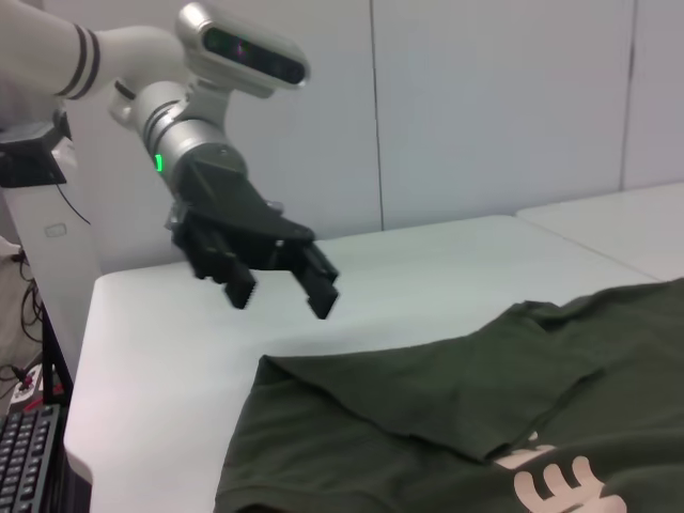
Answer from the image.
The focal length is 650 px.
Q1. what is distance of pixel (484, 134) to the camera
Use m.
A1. 0.916 m.

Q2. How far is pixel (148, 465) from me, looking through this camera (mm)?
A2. 449 mm.

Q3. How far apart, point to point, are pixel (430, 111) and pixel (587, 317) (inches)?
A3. 16.0 in.

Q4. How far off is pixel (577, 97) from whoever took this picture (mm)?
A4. 935 mm.

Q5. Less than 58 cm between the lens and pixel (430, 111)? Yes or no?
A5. No.

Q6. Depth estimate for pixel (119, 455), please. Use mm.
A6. 463 mm.

